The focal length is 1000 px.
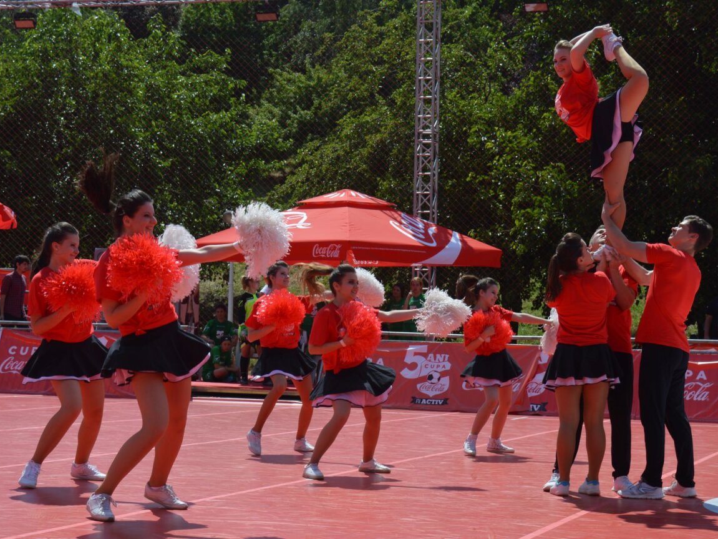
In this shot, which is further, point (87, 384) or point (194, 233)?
point (194, 233)

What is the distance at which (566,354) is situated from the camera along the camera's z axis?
270 inches

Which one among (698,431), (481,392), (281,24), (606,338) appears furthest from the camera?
(281,24)

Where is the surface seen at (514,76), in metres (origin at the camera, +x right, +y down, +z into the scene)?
(4.59, -5.68, 29.32)

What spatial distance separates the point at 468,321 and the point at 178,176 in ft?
63.6

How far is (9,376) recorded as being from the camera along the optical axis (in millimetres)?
15752

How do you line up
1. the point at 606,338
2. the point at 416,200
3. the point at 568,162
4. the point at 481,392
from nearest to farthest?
1. the point at 606,338
2. the point at 481,392
3. the point at 416,200
4. the point at 568,162

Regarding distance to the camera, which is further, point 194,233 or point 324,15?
point 324,15

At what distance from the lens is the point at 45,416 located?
12.1 metres

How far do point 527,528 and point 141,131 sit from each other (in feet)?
76.8

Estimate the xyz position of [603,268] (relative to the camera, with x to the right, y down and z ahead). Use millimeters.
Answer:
(1735, -4, 7060)

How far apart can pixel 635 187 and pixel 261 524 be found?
1558 centimetres

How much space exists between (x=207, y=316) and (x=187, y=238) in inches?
965

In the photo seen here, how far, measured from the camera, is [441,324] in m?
8.49

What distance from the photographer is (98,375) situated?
7081 millimetres

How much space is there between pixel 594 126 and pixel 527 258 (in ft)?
48.1

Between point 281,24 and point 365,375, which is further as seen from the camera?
point 281,24

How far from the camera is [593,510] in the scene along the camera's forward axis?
6.40 metres

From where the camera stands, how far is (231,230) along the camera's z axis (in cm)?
1507

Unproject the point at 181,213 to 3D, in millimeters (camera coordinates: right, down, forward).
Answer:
(-4771, -1512, 26857)

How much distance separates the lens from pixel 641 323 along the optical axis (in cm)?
697

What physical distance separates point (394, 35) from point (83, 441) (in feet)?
78.5

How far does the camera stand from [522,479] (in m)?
7.87
